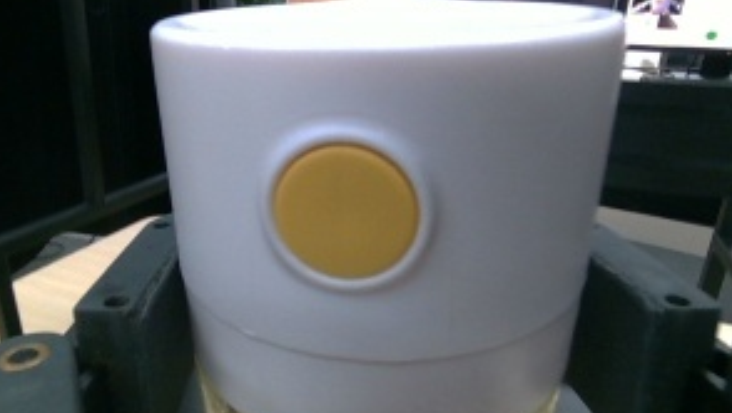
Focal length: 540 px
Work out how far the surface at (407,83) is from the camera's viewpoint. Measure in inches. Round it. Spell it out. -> two inches
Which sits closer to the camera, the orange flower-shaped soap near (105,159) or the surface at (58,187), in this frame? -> no orange flower-shaped soap visible
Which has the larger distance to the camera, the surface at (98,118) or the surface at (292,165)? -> the surface at (98,118)
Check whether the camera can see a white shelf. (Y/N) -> N
